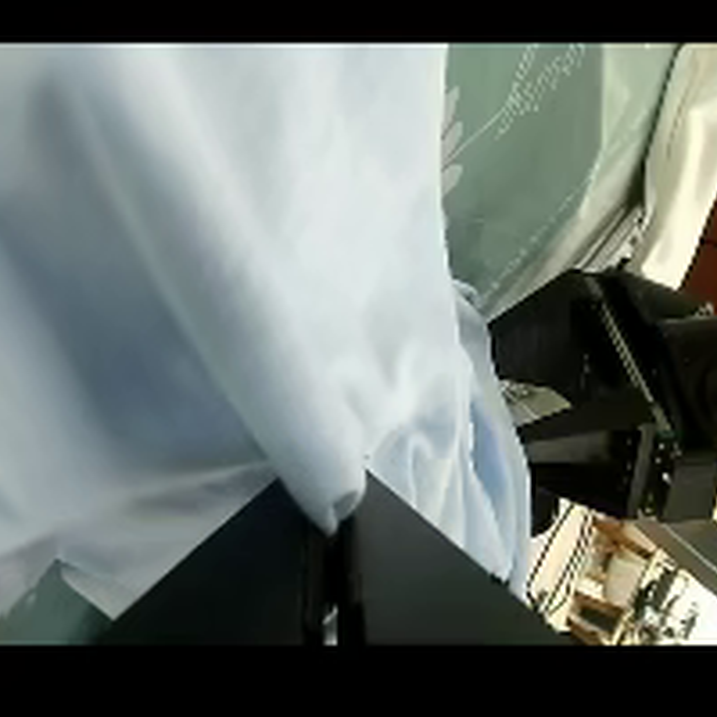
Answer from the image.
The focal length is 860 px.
> Which of point (x=600, y=116) and point (x=489, y=69) is at the greater distance from the camera?
point (x=600, y=116)
> What's the distance between point (x=600, y=116) and point (x=489, y=69) in cm? Digits only.
17
> Compute the depth of point (x=593, y=195) in camera coordinates. Report lengths in cm. Digits only.
57
> Compute the norm of the vector from point (x=471, y=120) to point (x=625, y=216). Report lengths in cm. Digits only.
31
> distance camera point (x=471, y=120)
Report lengths in cm. Digits only.
38
> Work out how far point (x=625, y=216) is from the camera's viewpoint. Report lengths in cm. Digits only.
65
